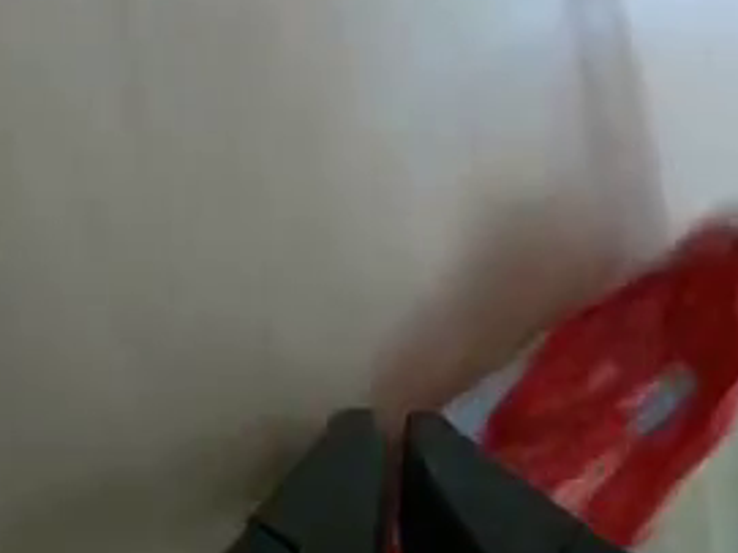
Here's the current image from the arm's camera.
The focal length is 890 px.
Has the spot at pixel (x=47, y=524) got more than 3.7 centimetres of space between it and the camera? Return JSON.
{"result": true}
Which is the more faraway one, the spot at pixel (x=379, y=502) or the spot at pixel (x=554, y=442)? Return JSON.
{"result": "spot at pixel (x=554, y=442)"}
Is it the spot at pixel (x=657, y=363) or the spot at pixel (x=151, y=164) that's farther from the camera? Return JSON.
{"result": "spot at pixel (x=657, y=363)"}
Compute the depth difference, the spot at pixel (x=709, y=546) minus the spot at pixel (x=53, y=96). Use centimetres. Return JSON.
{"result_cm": 8.9}
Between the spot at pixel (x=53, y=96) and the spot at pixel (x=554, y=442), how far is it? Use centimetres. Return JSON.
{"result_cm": 7.3}
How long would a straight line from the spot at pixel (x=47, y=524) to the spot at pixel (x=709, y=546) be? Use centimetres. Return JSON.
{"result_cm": 13.4}
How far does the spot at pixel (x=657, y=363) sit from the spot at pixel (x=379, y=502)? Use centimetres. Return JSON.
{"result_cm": 5.5}
